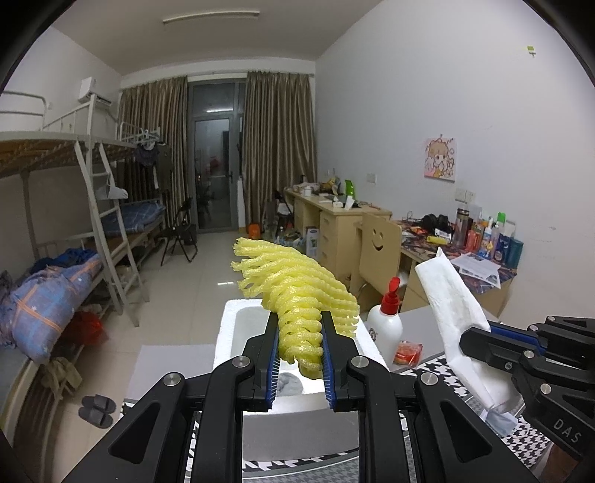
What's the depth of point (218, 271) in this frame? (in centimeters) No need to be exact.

~239 centimeters

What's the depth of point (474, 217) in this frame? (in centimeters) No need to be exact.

~104 centimeters

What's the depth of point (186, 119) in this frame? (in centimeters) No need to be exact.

~278 centimeters

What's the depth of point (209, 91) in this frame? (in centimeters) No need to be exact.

~280 centimeters

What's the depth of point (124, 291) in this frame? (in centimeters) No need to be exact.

~136 centimeters

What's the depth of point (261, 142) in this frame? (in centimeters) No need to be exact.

~324 centimeters

